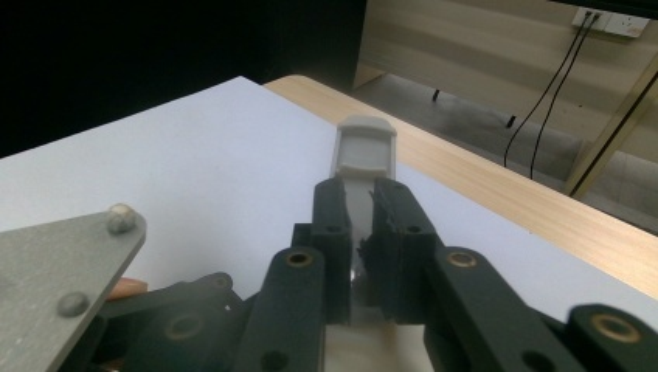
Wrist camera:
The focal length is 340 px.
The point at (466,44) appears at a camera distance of 124.0 cm.
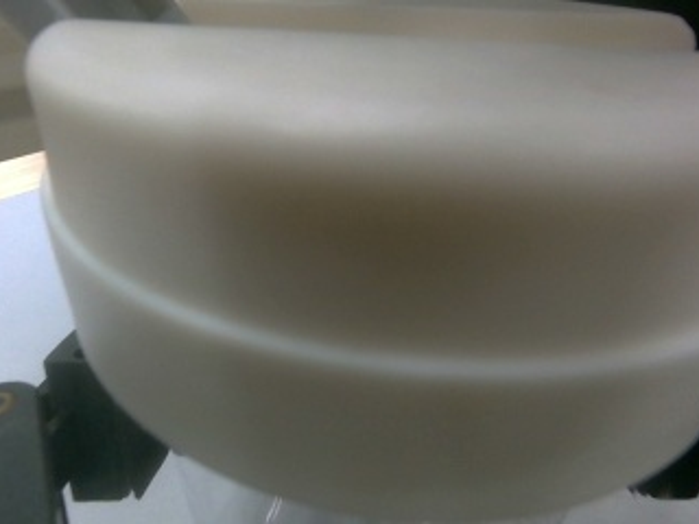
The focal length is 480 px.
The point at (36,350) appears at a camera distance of 15.7 cm.
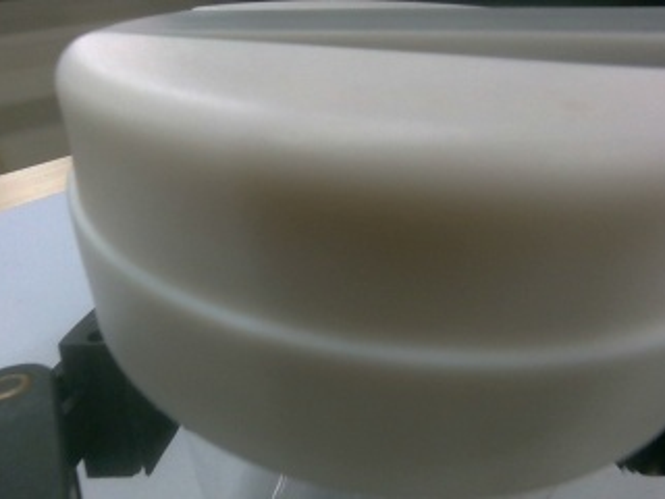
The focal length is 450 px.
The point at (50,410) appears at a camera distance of 6.0 cm.
